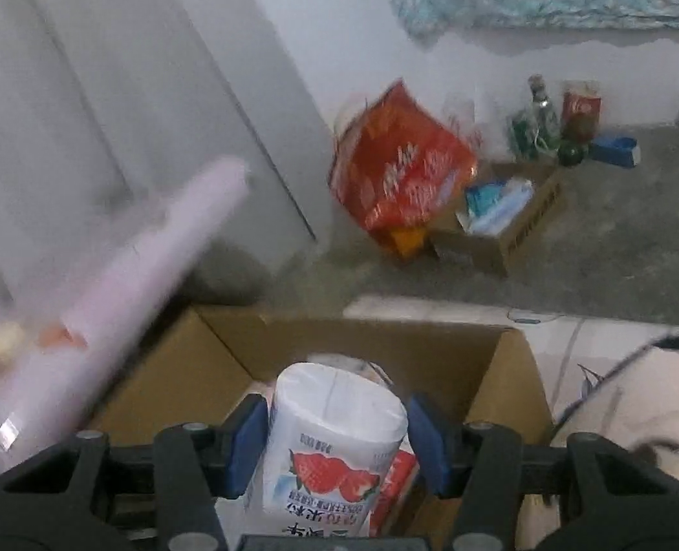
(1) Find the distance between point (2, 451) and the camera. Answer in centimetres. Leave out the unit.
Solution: 50.6
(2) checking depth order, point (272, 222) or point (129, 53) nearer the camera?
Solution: point (129, 53)
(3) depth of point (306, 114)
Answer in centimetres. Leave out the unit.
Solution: 114.7
